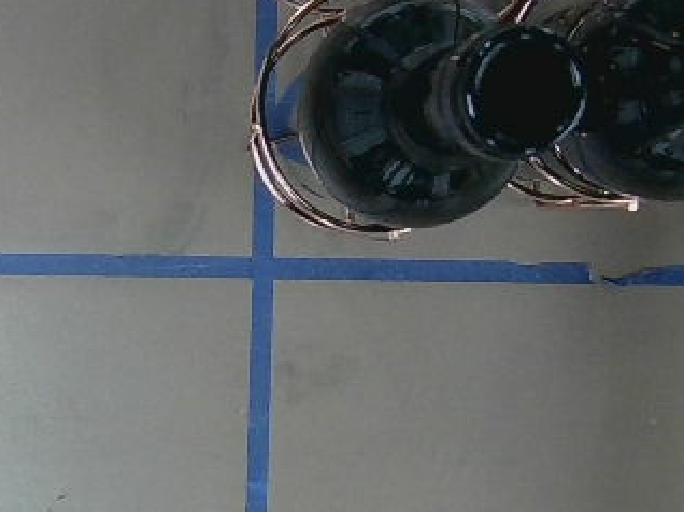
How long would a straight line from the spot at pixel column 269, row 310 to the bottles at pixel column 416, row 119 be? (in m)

about 0.210 m

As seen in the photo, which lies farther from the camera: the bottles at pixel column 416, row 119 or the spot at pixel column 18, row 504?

the spot at pixel column 18, row 504

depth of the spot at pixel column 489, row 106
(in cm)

about 21.2 cm

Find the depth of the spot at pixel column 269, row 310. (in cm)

about 46.0 cm

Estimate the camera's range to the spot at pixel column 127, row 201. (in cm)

about 45.1 cm

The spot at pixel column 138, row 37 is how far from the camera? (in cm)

about 44.9 cm

